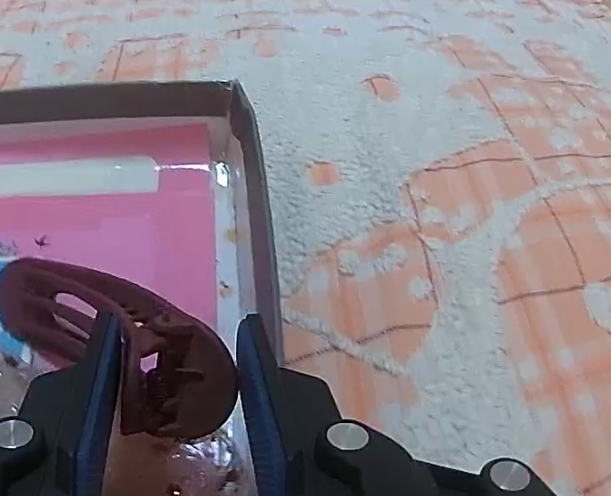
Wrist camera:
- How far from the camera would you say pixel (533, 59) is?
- 36.3 centimeters
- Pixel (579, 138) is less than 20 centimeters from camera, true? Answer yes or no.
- No
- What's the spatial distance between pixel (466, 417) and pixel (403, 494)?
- 10.6 centimeters
